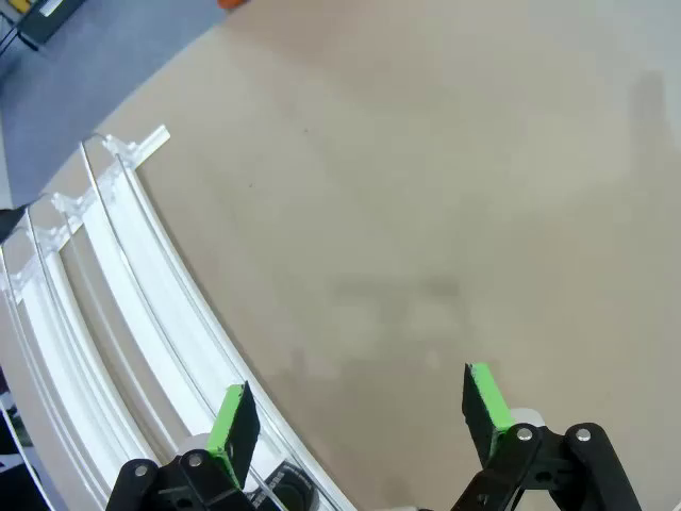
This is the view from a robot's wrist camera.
The range from the camera to the dispenser located at [139, 287] is 0.27 m.
The camera's distance to the surface at [341, 172] comes out to 0.26 m.
By my estimate, the surface at [521, 31] is 0.26 m from the camera.
The surface at [499, 158] and the dispenser located at [139, 287] are 0.28 m apart.
The distance of the surface at [187, 134] from the surface at [521, 31] is about 0.29 m.
Relative to the camera, the surface at [499, 158] sits at a depth of 0.25 m.
